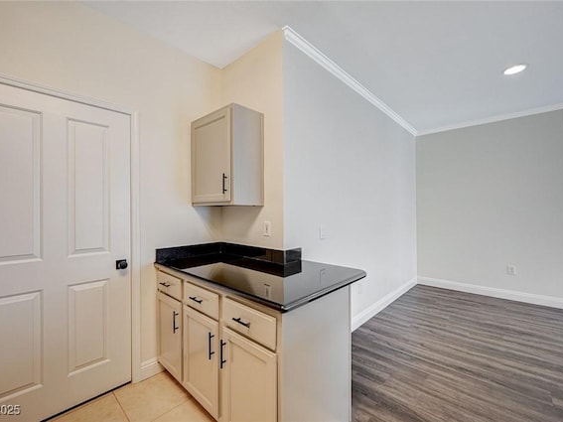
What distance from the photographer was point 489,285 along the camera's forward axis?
155 inches

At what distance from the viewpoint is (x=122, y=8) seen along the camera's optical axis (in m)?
1.81

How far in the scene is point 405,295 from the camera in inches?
155

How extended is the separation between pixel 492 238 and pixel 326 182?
3.26m

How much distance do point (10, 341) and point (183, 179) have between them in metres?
1.48

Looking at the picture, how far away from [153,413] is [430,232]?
14.8ft

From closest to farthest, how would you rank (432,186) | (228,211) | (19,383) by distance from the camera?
(19,383)
(228,211)
(432,186)

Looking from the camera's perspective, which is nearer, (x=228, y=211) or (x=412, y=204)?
(x=228, y=211)

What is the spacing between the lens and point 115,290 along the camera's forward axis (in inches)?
75.1

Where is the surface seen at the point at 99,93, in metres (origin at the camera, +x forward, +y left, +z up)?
(1.84, 1.30, 0.84)

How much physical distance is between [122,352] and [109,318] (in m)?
0.30

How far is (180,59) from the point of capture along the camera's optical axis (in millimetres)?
2263

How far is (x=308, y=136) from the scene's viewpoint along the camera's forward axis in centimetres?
221

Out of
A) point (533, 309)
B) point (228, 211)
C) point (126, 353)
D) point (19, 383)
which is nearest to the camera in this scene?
point (19, 383)

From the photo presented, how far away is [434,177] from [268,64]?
3638mm

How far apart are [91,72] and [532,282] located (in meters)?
5.60

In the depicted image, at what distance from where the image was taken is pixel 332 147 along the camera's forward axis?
2.50 meters

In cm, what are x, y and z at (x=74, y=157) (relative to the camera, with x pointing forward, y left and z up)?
(173, 139, 36)

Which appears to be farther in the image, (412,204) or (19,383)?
(412,204)

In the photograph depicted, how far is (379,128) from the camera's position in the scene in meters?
3.37

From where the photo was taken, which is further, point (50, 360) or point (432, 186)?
point (432, 186)

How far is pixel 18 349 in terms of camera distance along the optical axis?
5.04ft

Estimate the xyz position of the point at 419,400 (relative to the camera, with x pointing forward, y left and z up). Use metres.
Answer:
(1.79, -0.97, -1.33)
